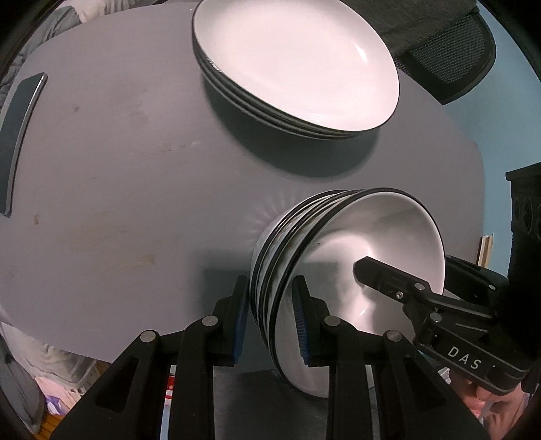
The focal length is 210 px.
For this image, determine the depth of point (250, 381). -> 174 mm
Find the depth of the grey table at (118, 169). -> 120 mm
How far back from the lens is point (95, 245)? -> 120 mm
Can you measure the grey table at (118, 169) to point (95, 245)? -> 62 mm
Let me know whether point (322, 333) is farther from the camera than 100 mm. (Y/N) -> N
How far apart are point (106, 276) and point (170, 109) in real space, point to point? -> 139 mm
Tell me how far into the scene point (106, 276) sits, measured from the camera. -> 125 mm
